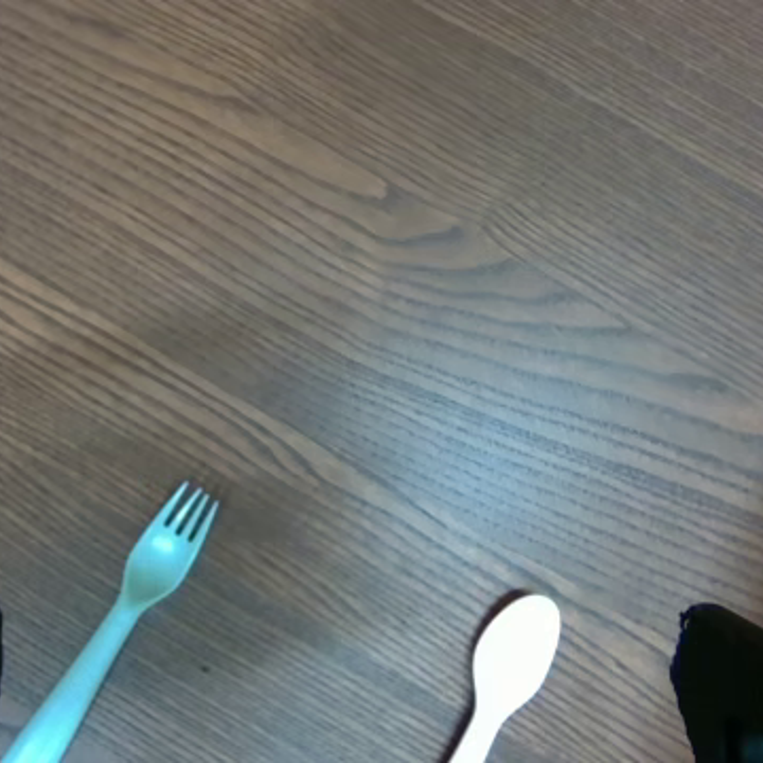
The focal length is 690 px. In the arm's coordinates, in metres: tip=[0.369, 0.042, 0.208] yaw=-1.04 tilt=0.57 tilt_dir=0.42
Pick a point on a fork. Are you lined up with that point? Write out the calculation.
Fork: at (168, 543)
Spot straight below the gripper: (303, 511)
Gap right in the image: about -0.058 m
Gap up in the image: about -0.014 m
Image right, in the arm's axes = (cos(yaw), sin(yaw)) = (cos(-1.04), sin(-1.04)) = (0.506, -0.862)
Image up, in the arm's axes = (-sin(yaw), cos(yaw)) = (0.862, 0.506)
Move = gap right * image right + gap up * image up = -0.058 * (0.506, -0.862) + (-0.014) * (0.862, 0.506) = (-0.041, 0.043) m
Goal = tip + move = (0.369, 0.042) + (-0.041, 0.043) = (0.328, 0.085) m
Length of the move = sqrt((-0.041)^2 + 0.043^2) = 0.059 m
Lined up (within 0.02 m)? 0.059 >= 0.02, so no
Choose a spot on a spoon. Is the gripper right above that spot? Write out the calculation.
Spoon: at (518, 643)
Spot straight below the gripper: (303, 511)
Gap right in the image: about 0.096 m
Gap up in the image: about -0.058 m
Image right, in the arm's axes = (cos(yaw), sin(yaw)) = (cos(-1.04), sin(-1.04)) = (0.506, -0.862)
Image up, in the arm's axes = (-sin(yaw), cos(yaw)) = (0.862, 0.506)
Move = gap right * image right + gap up * image up = 0.096 * (0.506, -0.862) + (-0.058) * (0.862, 0.506) = (-0.001, -0.112) m
Goal = tip + move = (0.369, 0.042) + (-0.001, -0.112) = (0.368, -0.070) m
Length of the move = sqrt((-0.001)^2 + (-0.112)^2) = 0.112 m
Lined up (within 0.02 m)? 0.112 >= 0.02, so no
